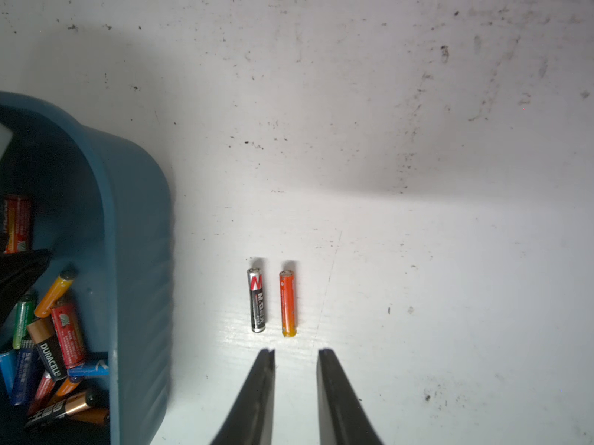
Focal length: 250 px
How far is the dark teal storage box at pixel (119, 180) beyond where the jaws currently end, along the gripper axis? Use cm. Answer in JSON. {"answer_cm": 5.7}
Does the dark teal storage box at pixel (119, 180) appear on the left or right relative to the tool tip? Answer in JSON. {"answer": "left"}
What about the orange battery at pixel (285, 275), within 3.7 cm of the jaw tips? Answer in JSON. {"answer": false}
